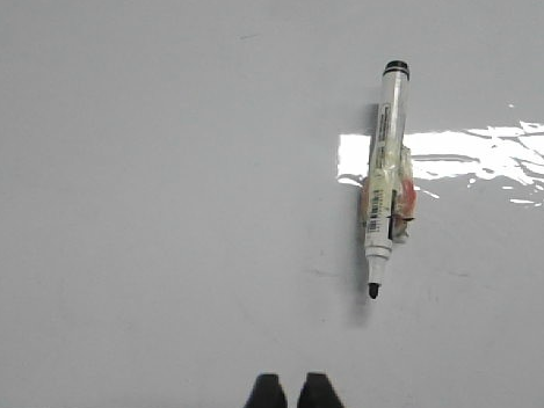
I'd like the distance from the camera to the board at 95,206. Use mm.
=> Roughly 325 mm
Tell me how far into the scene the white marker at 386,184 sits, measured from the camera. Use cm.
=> Roughly 30 cm
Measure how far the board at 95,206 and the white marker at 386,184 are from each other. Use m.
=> Roughly 0.16 m
